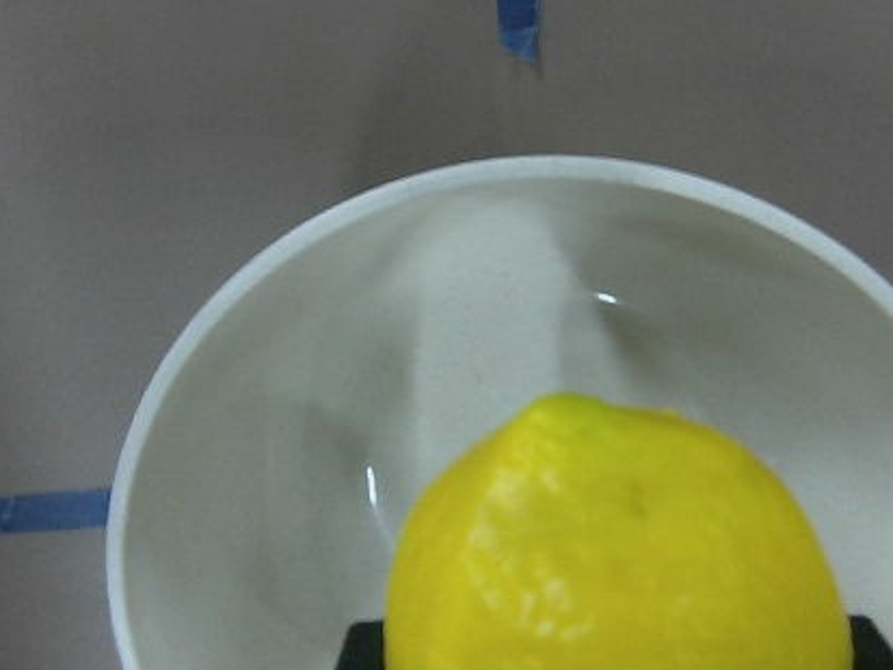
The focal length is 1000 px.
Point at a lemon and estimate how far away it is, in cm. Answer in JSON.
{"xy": [617, 617], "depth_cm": 12.3}
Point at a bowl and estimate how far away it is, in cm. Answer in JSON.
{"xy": [273, 437], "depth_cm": 21.0}
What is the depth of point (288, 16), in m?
0.215
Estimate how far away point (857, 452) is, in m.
0.216
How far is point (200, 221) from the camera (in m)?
0.228
